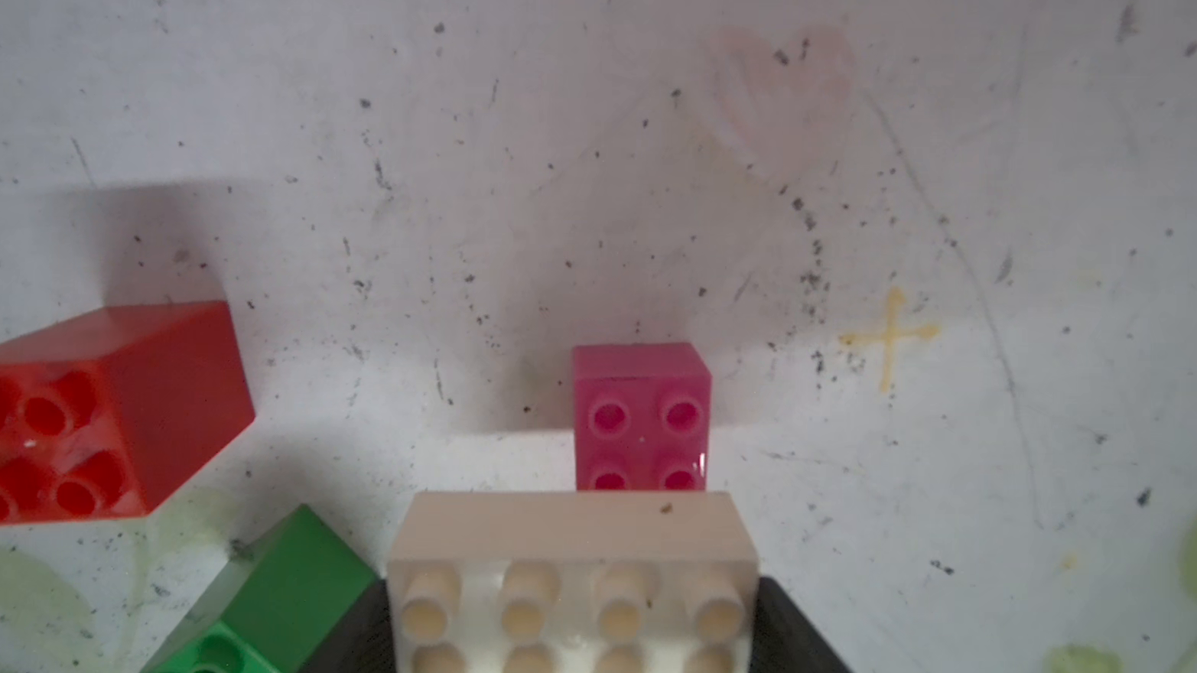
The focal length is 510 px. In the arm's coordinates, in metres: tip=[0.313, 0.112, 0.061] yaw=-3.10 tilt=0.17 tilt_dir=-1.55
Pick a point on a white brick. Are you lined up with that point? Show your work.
White brick: pixel (572, 611)
Going straight down, the gripper lands at: (577, 601)
Gap right in the image ≈ -0.001 m
Gap up in the image ≈ 0.005 m
Image right, in the arm's axes = (cos(yaw), sin(yaw)) = (cos(-3.10), sin(-3.10)) = (-0.999, -0.042)
Image up, in the arm's axes = (-sin(yaw), cos(yaw)) = (0.042, -0.999)
Move = gap right * image right + gap up * image up = -0.001 * (-0.999, -0.042) + 0.005 * (0.042, -0.999) = (0.001, -0.005) m
Target = tip + move = (0.313, 0.112) + (0.001, -0.005) = (0.314, 0.107) m
Length of the move = sqrt(0.001^2 + (-0.005)^2) = 0.005 m
Lined up (within 0.02 m)? 0.005 < 0.02, so yes
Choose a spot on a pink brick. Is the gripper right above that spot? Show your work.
Pink brick: pixel (640, 411)
Going straight down, the gripper lands at: (577, 601)
Gap right in the image ≈ 0.014 m
Gap up in the image ≈ 0.021 m
Image right, in the arm's axes = (cos(yaw), sin(yaw)) = (cos(-3.10), sin(-3.10)) = (-0.999, -0.042)
Image up, in the arm's axes = (-sin(yaw), cos(yaw)) = (0.042, -0.999)
Move = gap right * image right + gap up * image up = 0.014 * (-0.999, -0.042) + 0.021 * (0.042, -0.999) = (-0.013, -0.022) m
Target = tip + move = (0.313, 0.112) + (-0.013, -0.022) = (0.300, 0.090) m
Length of the move = sqrt((-0.013)^2 + (-0.022)^2) = 0.026 m
Lined up (within 0.02 m)? 0.026 >= 0.02, so no
